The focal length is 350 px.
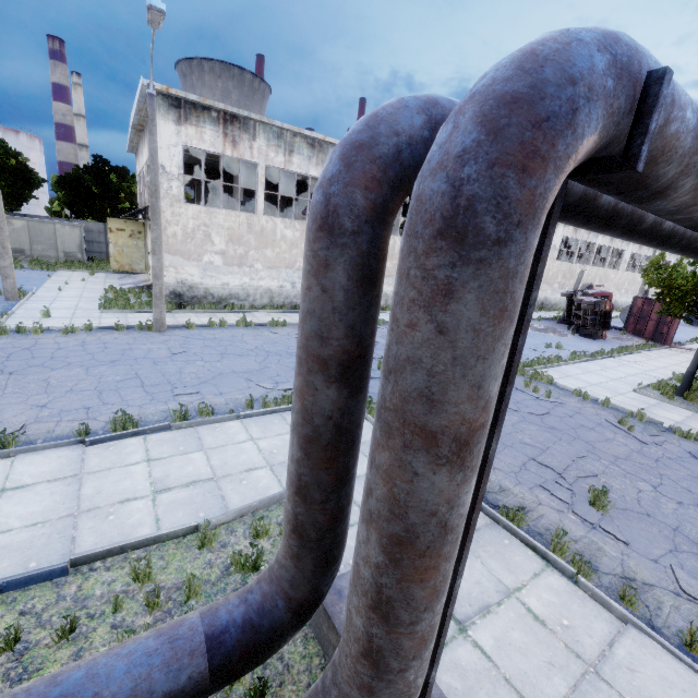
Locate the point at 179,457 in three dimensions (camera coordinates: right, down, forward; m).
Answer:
(-3.30, 2.11, 6.79)

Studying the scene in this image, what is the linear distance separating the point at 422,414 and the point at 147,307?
19.3 metres

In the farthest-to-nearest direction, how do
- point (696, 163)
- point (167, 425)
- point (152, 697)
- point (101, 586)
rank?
point (167, 425), point (101, 586), point (152, 697), point (696, 163)

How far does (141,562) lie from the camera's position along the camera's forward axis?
4.62m

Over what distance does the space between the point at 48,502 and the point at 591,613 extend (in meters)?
8.00

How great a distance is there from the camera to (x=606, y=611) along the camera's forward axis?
186 inches

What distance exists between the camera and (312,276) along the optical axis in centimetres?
231

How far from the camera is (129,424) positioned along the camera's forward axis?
7.38 metres

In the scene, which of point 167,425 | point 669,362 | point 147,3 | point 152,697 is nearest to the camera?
point 152,697

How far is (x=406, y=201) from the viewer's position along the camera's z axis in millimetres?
27984

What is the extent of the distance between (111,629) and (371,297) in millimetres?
4626

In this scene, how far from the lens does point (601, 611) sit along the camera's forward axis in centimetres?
471

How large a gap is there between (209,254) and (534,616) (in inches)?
759

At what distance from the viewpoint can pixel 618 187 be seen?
209 centimetres

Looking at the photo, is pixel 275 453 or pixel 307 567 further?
pixel 275 453

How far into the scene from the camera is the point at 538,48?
53.9 inches

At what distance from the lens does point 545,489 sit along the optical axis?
7.17 metres

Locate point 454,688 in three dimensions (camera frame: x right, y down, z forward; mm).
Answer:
(1105, 3567, 3664)

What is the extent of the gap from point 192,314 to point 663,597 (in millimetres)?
18942

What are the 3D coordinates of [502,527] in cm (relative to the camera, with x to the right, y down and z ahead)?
(263, 306, 599)

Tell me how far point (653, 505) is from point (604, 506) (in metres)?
1.46

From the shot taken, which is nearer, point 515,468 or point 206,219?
point 515,468

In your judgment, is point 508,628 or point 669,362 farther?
point 669,362
